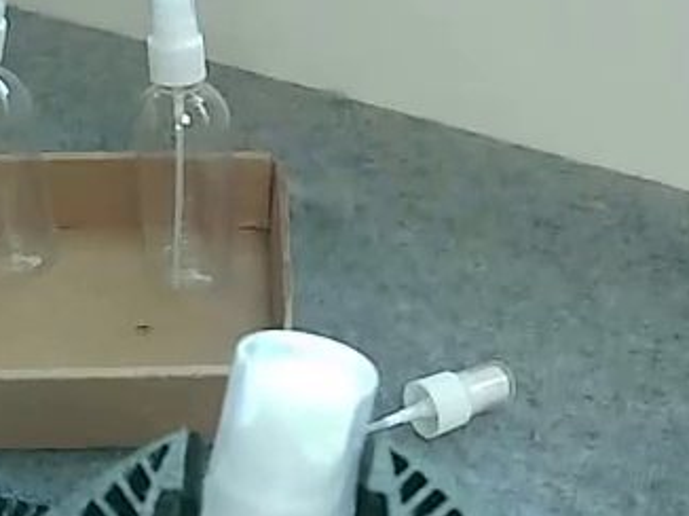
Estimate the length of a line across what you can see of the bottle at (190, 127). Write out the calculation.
True span ≈ 3.9 cm
Edges: (135, 129), (228, 127)
Span in pixels = √((228 - 135)² + (129 - 127)²) = 93 px
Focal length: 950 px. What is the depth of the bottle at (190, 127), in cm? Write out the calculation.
Distance = focal length · true span / span in pixels = 950 · 3.9 / 93 = 39.8 cm
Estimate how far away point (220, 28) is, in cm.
60.5
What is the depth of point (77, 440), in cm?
35.7
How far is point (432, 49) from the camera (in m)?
0.54
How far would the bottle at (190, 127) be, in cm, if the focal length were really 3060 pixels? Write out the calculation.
Distance = focal length · true span / span in pixels = 3060 · 3.9 / 93 = 128.3 cm
